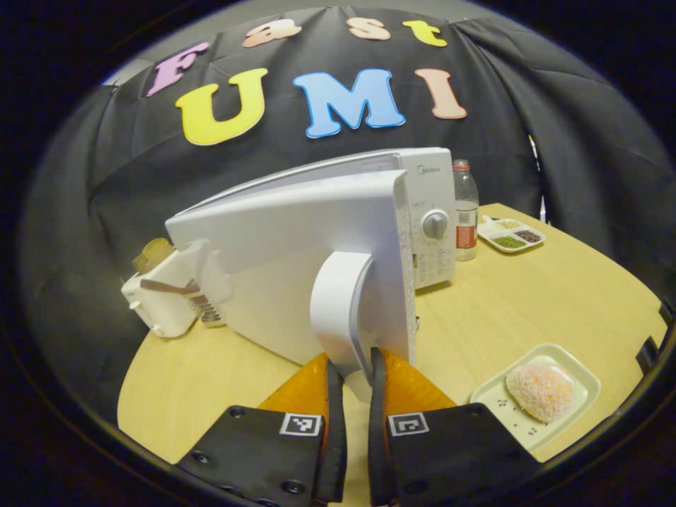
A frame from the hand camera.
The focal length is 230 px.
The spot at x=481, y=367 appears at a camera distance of 208 mm.
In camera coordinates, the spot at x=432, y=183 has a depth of 274 mm.
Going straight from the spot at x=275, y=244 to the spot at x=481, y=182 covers 945 mm.
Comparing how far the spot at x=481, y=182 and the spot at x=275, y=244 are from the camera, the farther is the spot at x=481, y=182.
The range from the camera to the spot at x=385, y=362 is 114 mm.
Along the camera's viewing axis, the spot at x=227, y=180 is 661 mm out.
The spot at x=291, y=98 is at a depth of 581 mm.
